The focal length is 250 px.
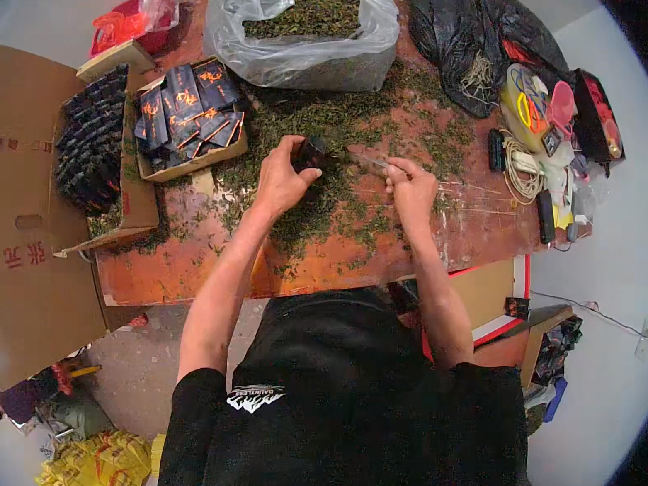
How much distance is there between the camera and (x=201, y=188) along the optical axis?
0.463m

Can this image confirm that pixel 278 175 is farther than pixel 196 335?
Yes

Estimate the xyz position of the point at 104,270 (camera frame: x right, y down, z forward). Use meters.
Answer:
(-0.552, 0.070, 0.462)

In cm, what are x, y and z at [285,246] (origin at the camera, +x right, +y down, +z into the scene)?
(-7.6, 0.7, 50.0)

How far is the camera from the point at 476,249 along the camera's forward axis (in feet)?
1.792

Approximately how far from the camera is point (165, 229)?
46.7 centimetres

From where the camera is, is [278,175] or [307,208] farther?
[307,208]

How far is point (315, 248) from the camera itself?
1.660 feet

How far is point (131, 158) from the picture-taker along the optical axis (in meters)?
0.358

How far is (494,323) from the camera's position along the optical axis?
2.719 feet

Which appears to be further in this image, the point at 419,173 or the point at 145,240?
the point at 145,240

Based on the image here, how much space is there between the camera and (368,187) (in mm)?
506

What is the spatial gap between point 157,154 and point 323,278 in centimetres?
43.9

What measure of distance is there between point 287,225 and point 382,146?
0.257 metres

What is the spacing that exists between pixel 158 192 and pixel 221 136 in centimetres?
21.1

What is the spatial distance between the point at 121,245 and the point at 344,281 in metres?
0.522

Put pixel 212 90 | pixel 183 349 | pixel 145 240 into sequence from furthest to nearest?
pixel 145 240, pixel 212 90, pixel 183 349

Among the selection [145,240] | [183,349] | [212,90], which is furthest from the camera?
[145,240]

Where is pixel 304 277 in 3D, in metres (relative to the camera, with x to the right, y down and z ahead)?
(-0.039, 0.071, 0.513)

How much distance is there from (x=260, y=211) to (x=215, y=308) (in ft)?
0.496

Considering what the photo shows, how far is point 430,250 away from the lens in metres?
0.364

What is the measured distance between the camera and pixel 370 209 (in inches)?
20.12

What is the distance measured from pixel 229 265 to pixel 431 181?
32.6cm
